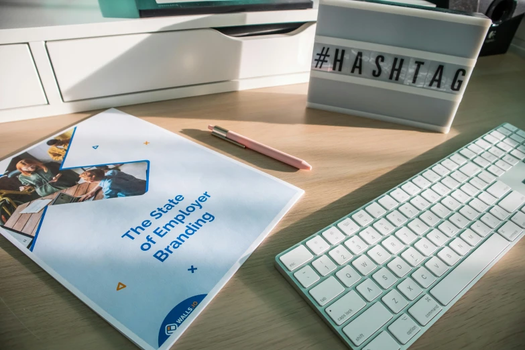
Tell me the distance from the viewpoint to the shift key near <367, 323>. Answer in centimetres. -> 36.2 centimetres
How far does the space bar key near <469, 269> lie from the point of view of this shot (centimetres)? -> 39.9 centimetres
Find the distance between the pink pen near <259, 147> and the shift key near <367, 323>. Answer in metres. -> 0.224 metres
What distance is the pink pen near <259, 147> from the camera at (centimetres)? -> 51.4 centimetres
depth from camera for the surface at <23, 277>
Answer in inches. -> 15.3 inches
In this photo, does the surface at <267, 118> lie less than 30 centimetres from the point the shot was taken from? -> no
